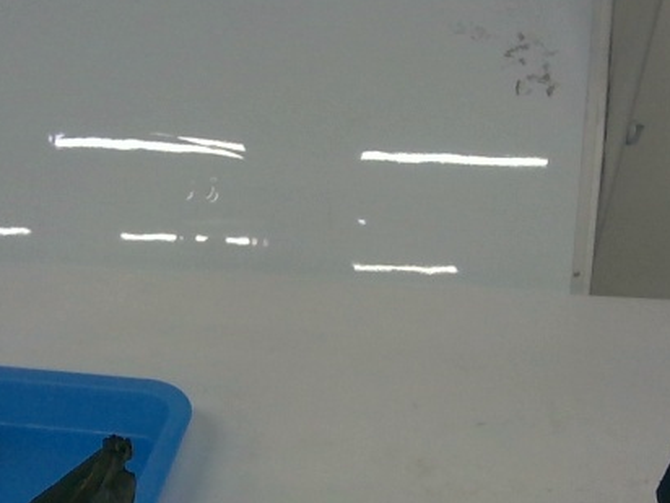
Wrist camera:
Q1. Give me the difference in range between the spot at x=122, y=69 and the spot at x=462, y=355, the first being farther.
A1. 4.4 in

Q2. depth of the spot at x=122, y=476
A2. 3.6 in

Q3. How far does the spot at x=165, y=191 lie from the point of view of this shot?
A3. 25.0 in

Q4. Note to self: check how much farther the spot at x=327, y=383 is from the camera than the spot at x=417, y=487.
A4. 3.5 in

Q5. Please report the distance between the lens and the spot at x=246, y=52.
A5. 24.9 in

